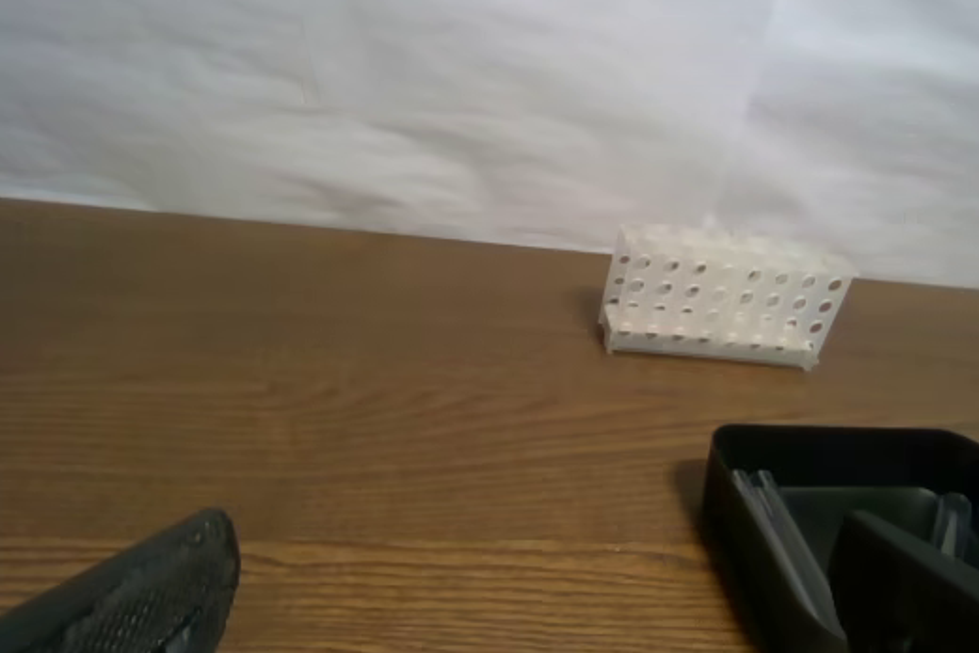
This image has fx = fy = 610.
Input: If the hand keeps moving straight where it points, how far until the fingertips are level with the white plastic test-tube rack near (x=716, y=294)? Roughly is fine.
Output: 0.38 metres more.
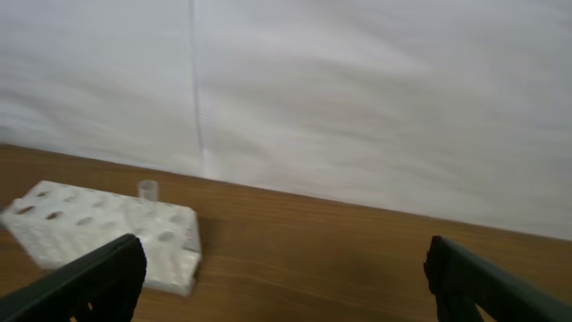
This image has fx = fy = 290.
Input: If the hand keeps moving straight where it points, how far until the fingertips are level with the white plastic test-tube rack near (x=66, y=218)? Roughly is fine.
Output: 0.16 metres more.
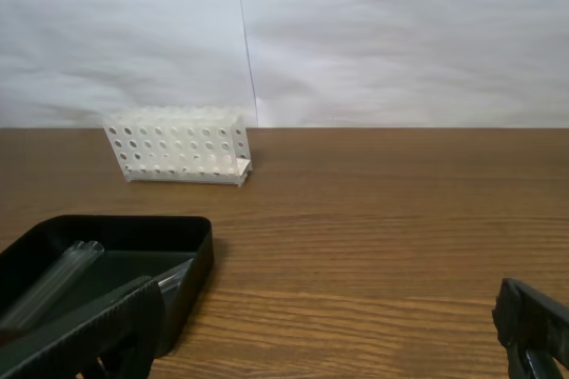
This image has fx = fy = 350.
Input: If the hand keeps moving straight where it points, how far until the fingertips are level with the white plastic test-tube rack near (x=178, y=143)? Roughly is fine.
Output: 0.36 metres more.
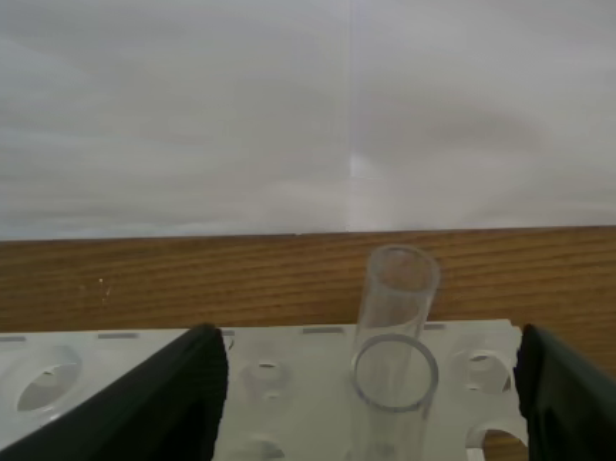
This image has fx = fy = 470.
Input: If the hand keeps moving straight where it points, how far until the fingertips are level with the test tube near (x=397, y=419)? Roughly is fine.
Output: 0.01 metres more.
